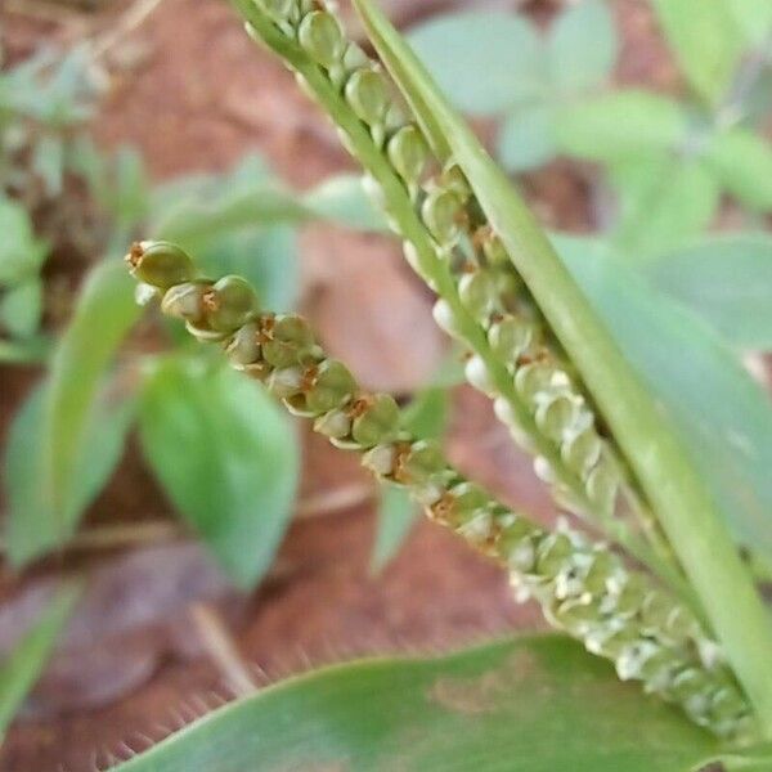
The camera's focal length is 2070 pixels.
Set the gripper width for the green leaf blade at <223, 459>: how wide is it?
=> 9 mm.
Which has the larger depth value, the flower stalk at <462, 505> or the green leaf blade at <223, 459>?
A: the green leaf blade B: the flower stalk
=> A
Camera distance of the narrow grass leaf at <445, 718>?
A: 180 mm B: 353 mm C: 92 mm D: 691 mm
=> C
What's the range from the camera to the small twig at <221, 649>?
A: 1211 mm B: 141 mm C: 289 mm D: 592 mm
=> B
